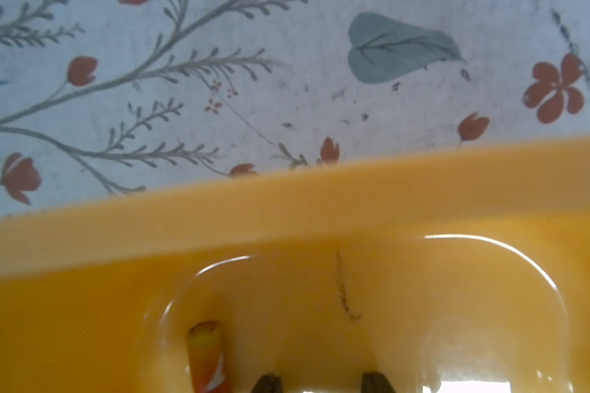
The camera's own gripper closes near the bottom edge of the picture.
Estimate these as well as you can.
To have my jaws aim straight at the thin orange battery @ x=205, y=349, which way in my camera view: up or down?
(A) up
(B) down

(A) up

Should the hand be moved left or right to match up with the thin orange battery?
(A) left
(B) right

(A) left

